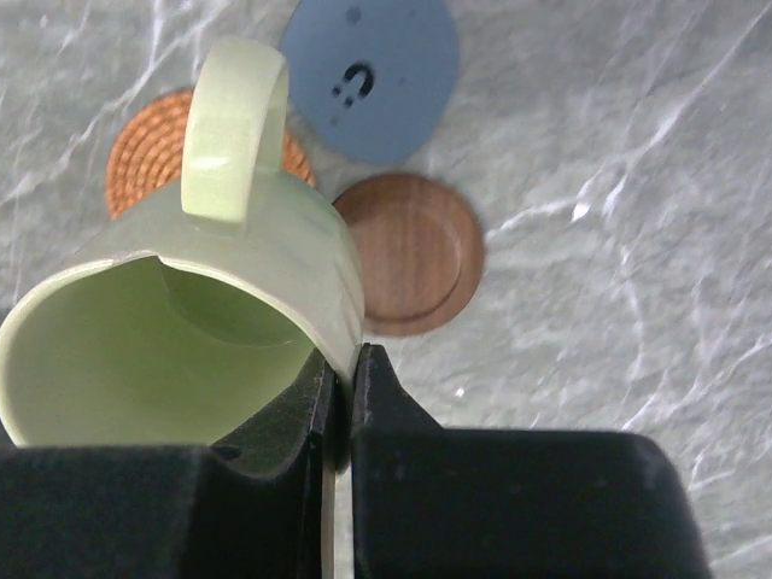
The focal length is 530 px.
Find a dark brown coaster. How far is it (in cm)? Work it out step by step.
Position in the image: (411, 222)
Edges: (396, 174), (437, 326)
Size in the image = √((437 - 396)² + (326 - 174)²) = 157 px
Real size ≈ 8.5 cm
Depth = focal length × real size / size in the image = 530 × 8.5 / 157 = 28.7 cm
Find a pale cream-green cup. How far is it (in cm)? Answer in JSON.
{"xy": [163, 337], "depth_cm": 17.7}
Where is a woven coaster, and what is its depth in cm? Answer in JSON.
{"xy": [145, 157], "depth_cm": 25.9}
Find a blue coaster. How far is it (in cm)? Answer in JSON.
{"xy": [369, 48], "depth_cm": 24.4}
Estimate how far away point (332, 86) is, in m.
0.250
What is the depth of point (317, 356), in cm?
12.8
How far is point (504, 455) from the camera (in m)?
0.034
